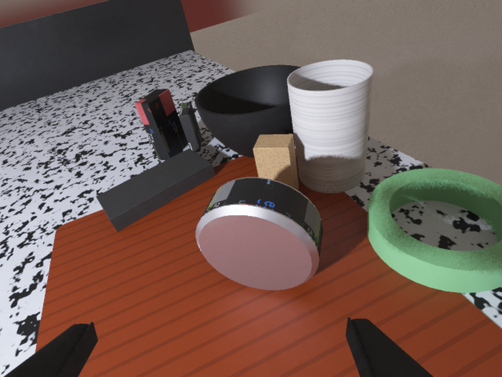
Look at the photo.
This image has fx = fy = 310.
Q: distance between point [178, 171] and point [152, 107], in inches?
3
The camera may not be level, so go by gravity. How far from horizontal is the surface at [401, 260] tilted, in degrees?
90
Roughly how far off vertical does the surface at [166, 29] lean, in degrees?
0
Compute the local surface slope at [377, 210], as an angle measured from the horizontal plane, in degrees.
0
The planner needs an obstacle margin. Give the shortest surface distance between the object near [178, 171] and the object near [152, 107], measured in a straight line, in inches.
1
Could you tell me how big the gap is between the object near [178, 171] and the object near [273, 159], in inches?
3
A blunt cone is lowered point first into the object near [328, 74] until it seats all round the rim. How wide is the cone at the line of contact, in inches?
3
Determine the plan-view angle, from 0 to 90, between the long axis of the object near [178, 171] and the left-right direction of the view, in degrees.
38
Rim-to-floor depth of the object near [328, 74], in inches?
4
